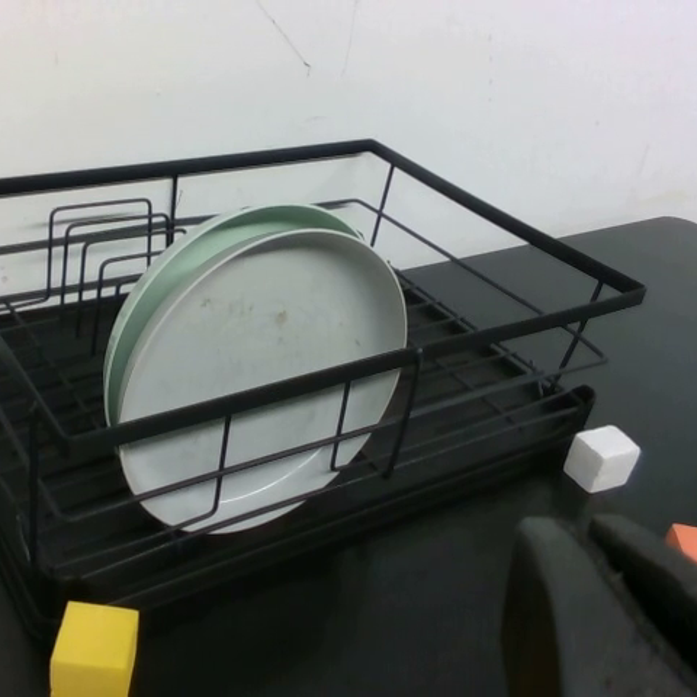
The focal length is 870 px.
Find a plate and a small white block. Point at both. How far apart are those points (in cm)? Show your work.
Plate: pixel (282, 305), depth ≈ 49.2 cm
Small white block: pixel (601, 458), depth ≈ 59.1 cm
Difference in the image plane ≈ 23.9 cm
Depth difference = 59.1 − 49.2 = 9.9 cm
Total distance = √(difference in the image plane² + depth difference²) = √(23.9² + 9.9²) = 25.9 cm
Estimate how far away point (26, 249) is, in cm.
67.4
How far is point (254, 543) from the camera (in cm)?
51.7
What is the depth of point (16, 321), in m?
0.697
